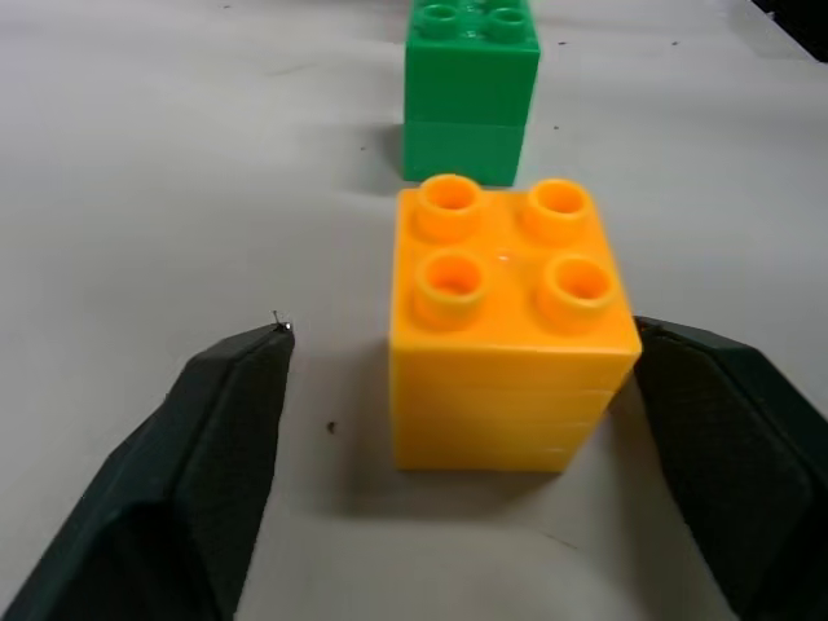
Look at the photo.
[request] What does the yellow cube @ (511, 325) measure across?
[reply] 3.2 cm
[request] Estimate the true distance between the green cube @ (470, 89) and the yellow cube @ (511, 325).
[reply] 7.8 cm
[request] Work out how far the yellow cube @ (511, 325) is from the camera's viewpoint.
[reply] 6.7 cm
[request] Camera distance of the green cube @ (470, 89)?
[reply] 12.2 cm
